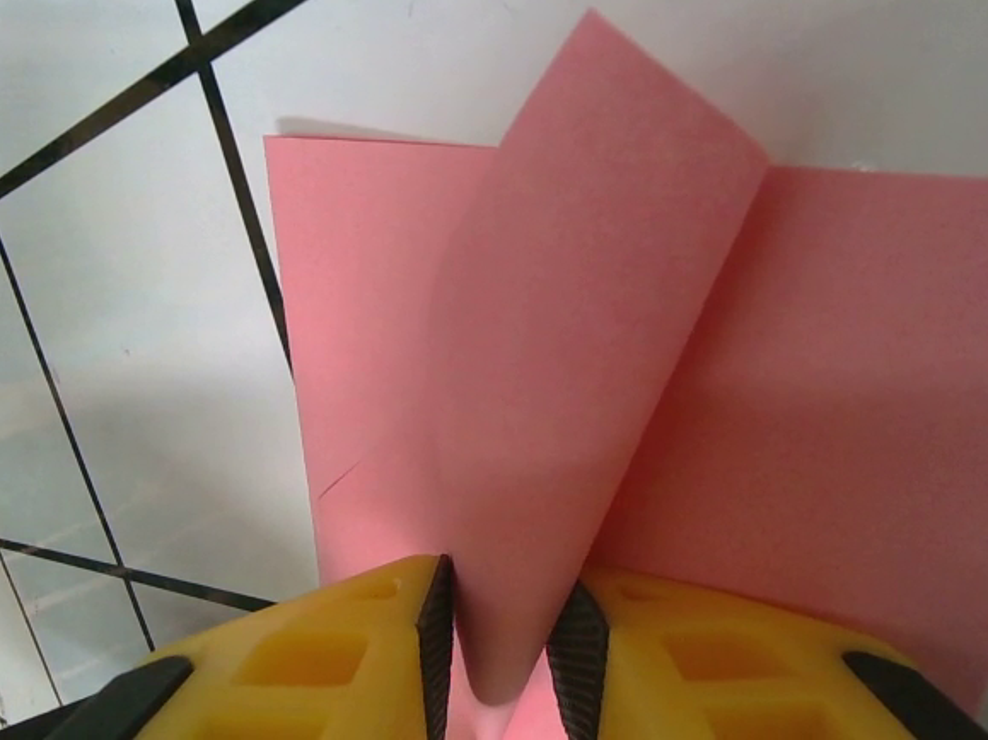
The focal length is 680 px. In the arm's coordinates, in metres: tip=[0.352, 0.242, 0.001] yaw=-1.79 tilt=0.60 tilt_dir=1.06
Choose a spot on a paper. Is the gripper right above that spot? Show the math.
Paper: at (495, 309)
Going straight down, the gripper lands at: (516, 586)
Error right in the image ≈ 0.002 m
Error up in the image ≈ 0.041 m
Image right, in the arm's axes = (cos(yaw), sin(yaw)) = (cos(-1.79), sin(-1.79)) = (-0.217, -0.976)
Image up, in the arm's axes = (-sin(yaw), cos(yaw)) = (0.976, -0.217)
Move = error right · image right + error up · image up = 0.002 · (-0.217, -0.976) + 0.041 · (0.976, -0.217) = (0.040, -0.011) m
Goal = tip + move = (0.352, 0.242) + (0.040, -0.011) = (0.392, 0.231) m
Distance to move = √(0.040² + (-0.011)²) = 0.041 m
Lined up (within 0.02 m)? 0.041 ≥ 0.02, so no
